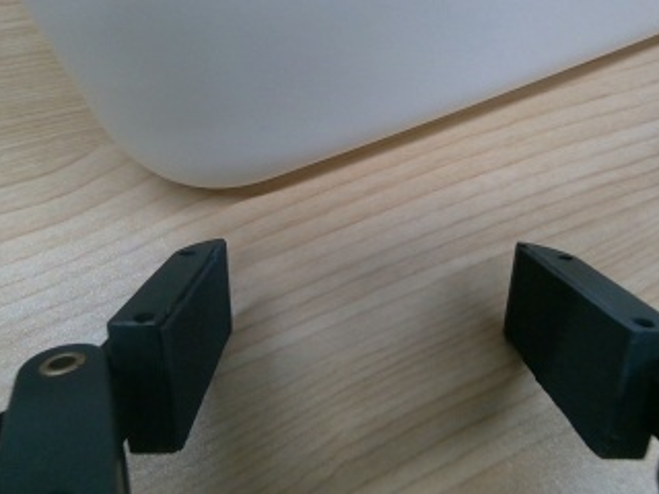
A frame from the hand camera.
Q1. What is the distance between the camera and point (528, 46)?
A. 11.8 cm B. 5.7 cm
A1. A. 11.8 cm

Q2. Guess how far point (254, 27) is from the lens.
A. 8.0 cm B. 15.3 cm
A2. A. 8.0 cm

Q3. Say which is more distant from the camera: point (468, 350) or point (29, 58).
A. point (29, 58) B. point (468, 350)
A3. A. point (29, 58)

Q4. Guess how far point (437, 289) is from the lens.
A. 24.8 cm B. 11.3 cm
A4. B. 11.3 cm

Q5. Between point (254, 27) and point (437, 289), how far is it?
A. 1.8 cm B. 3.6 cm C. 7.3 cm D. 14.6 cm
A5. C. 7.3 cm

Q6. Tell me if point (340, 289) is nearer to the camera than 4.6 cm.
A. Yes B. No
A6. B. No

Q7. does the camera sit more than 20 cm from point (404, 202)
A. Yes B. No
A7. B. No

